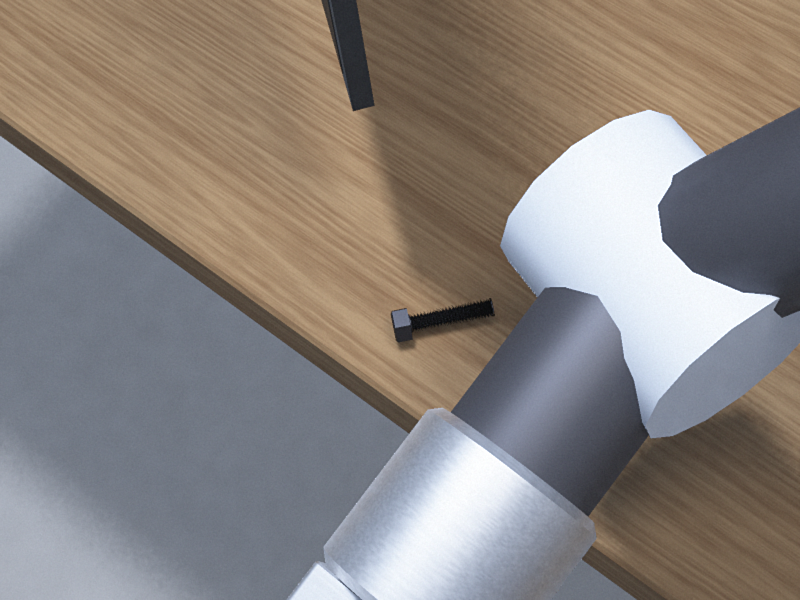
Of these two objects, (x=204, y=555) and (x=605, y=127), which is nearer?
(x=605, y=127)

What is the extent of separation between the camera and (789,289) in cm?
40.3

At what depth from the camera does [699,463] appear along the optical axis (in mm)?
578

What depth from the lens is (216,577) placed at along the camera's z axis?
4.684ft

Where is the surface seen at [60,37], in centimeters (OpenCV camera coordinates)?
(-15.4, -11.9, 69.3)

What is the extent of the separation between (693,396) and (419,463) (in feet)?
0.263

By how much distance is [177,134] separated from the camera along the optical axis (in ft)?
2.180

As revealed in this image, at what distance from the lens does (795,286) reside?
401mm

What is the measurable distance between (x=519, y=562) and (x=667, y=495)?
0.176m

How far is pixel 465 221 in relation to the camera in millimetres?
633

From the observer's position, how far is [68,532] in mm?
1460

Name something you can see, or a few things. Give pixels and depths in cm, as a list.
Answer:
- bolt [437,317]: 60.5 cm

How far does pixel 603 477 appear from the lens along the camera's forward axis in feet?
1.401

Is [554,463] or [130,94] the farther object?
[130,94]

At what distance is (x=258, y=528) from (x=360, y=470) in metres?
0.111

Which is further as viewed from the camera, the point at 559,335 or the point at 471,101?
the point at 471,101

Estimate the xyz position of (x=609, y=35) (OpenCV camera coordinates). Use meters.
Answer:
(0.092, -0.116, 0.669)

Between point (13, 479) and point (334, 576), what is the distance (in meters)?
1.129
